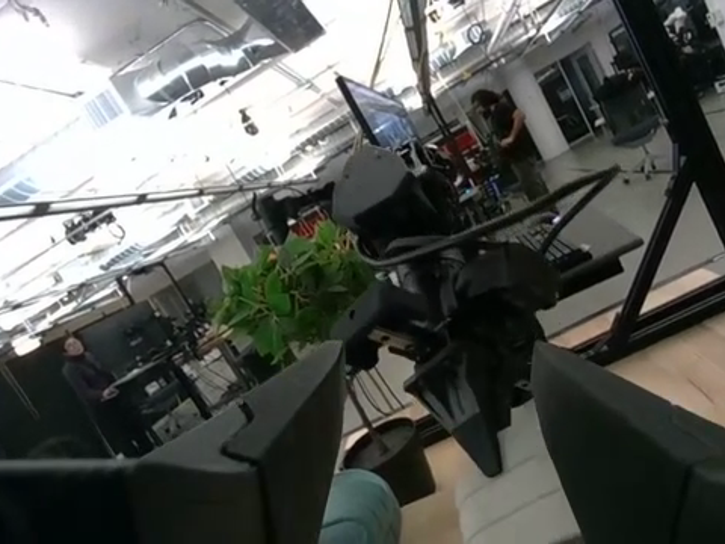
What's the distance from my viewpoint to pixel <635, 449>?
0.065 meters
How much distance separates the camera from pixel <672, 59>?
0.625 meters
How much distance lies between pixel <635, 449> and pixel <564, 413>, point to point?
0.022 meters
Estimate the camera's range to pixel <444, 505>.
0.638 meters
